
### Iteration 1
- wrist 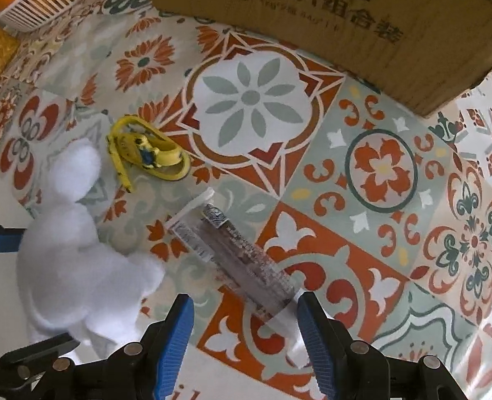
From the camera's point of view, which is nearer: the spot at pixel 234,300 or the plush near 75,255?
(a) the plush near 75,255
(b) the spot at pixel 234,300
a

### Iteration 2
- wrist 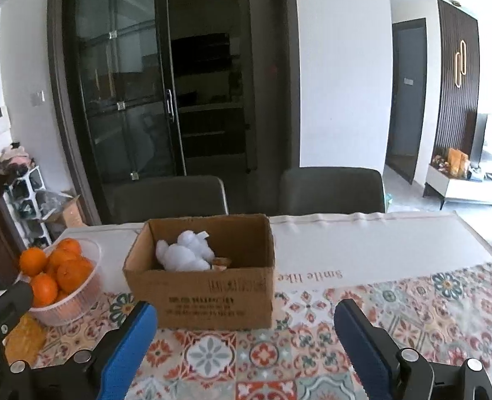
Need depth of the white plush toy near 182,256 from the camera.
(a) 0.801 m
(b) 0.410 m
b
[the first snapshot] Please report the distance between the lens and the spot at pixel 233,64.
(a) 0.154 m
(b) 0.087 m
a
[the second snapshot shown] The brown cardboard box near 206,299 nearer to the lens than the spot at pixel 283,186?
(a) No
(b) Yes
b
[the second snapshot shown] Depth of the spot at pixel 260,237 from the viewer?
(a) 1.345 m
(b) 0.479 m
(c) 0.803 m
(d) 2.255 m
b
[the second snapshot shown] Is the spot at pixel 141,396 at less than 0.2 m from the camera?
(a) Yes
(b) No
b
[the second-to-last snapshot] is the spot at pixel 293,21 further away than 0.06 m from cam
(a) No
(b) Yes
b
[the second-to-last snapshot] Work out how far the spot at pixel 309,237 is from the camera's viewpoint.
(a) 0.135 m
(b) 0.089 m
a
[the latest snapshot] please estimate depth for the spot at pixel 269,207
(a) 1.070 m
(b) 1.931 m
b
